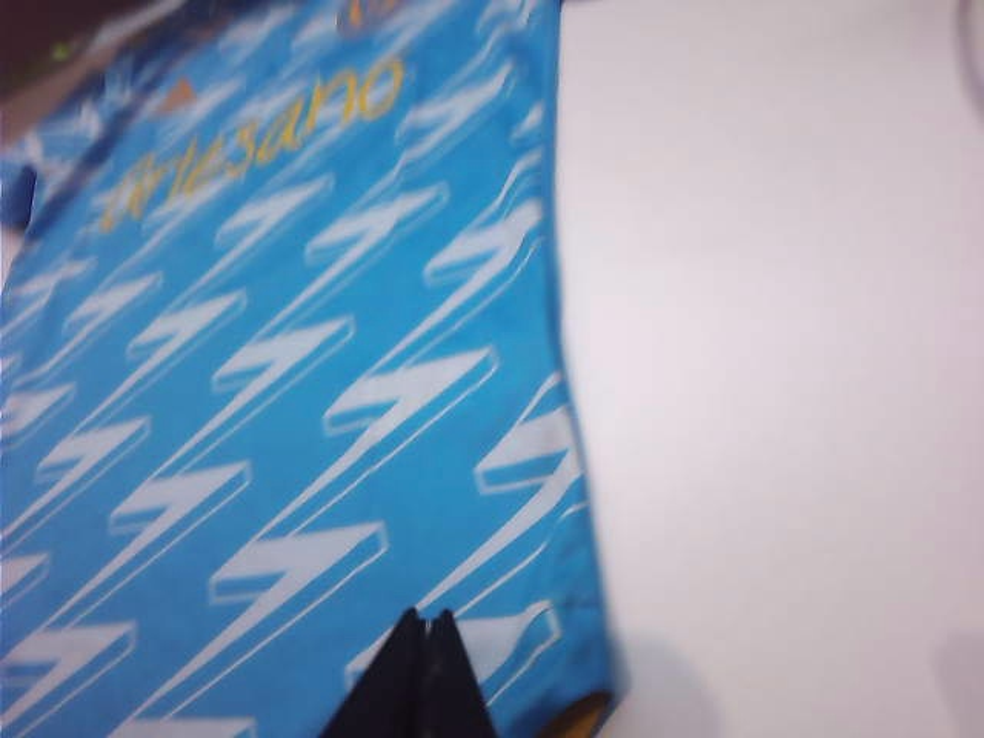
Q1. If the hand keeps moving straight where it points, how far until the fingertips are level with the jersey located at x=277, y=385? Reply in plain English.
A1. 0.243 m in the pointing direction.

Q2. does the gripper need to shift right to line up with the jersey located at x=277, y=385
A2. Nope

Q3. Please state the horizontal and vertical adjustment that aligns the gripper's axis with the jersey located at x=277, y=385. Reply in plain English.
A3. It's 0.113 m to the left and 0.118 m down.

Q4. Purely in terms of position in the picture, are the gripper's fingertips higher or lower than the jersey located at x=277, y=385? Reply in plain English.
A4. The gripper's fingertips are lower in the picture.

